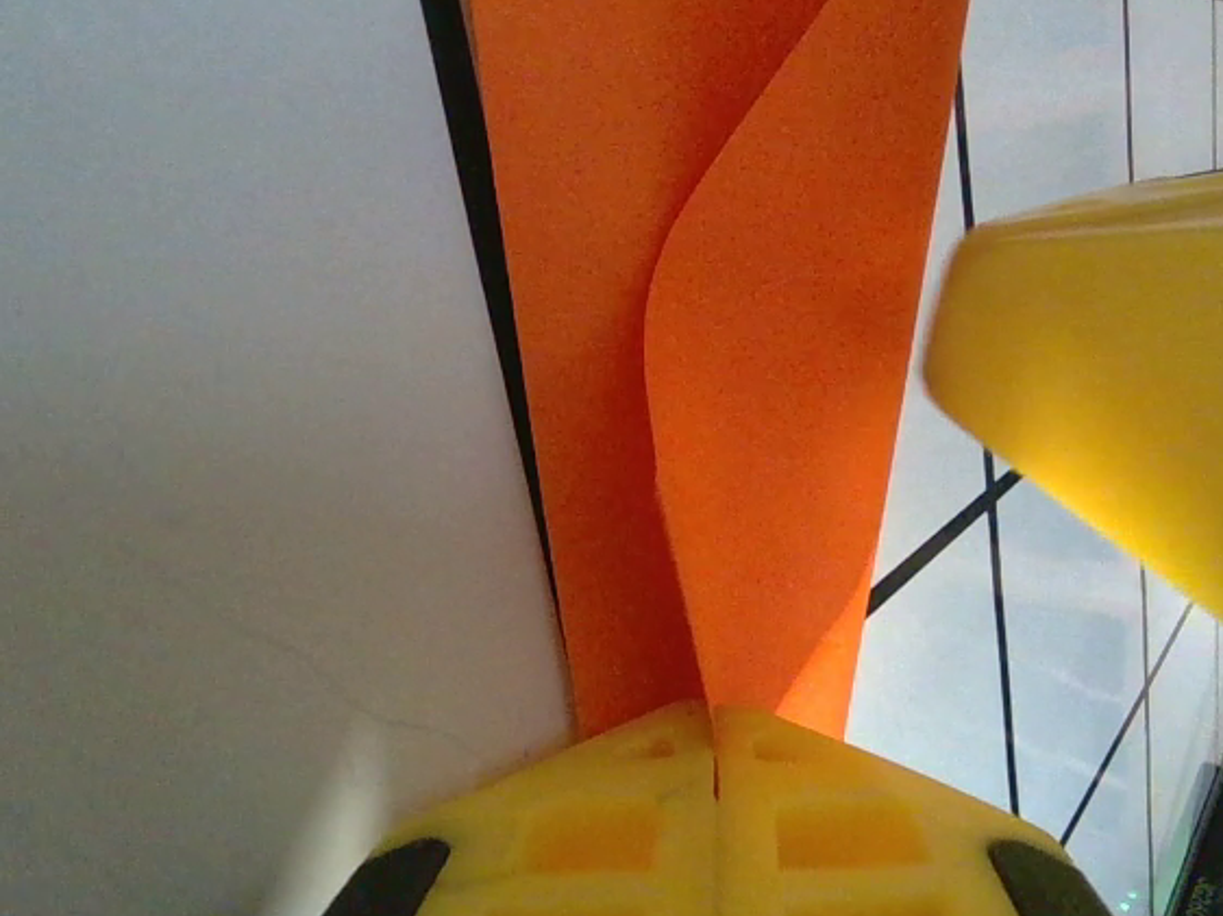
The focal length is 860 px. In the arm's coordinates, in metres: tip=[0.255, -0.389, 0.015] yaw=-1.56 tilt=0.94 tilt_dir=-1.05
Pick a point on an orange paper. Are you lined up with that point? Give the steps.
Orange paper: pixel (719, 83)
Where the gripper would land if lowered vertically: (662, 734)
Offset right in the image ≈ 0.005 m
Offset up in the image ≈ 0.073 m
Image right, in the arm's axes = (cos(yaw), sin(yaw)) = (cos(-1.56), sin(-1.56)) = (0.011, -1.000)
Image up, in the arm's axes = (-sin(yaw), cos(yaw)) = (1.000, 0.011)
Move = offset right · image right + offset up · image up = 0.005 · (0.011, -1.000) + 0.073 · (1.000, 0.011) = (0.073, -0.004) m
Goal = tip + move = (0.255, -0.389) + (0.073, -0.004) = (0.328, -0.393) m
Distance to move = √(0.073² + (-0.004)²) = 0.073 m
Lined up (within 0.02 m)? 0.073 ≥ 0.02, so no
